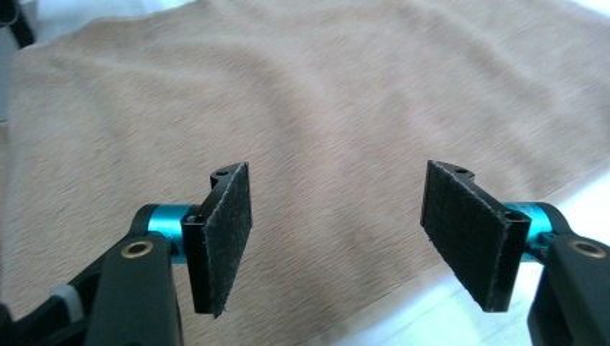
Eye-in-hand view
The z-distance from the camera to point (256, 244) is 162 mm.
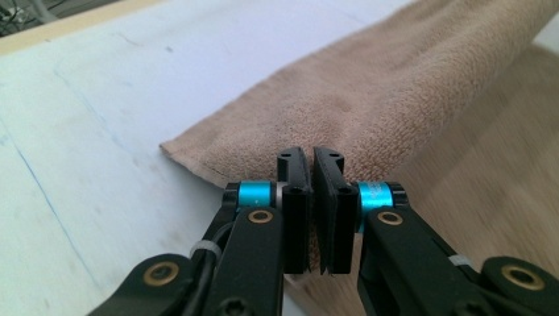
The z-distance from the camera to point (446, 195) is 188 mm.
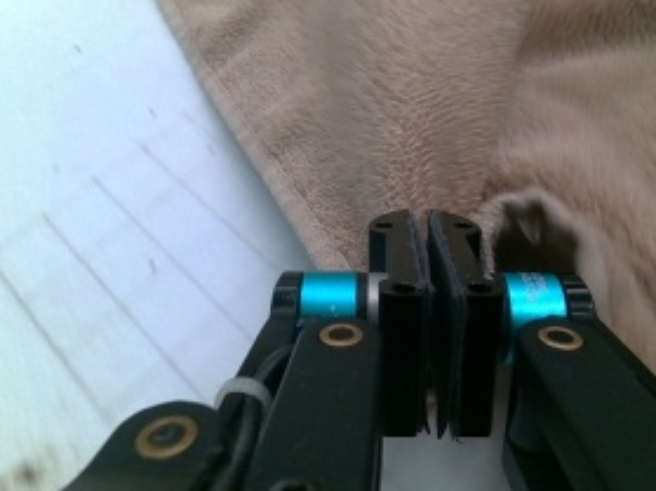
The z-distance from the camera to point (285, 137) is 173 mm.
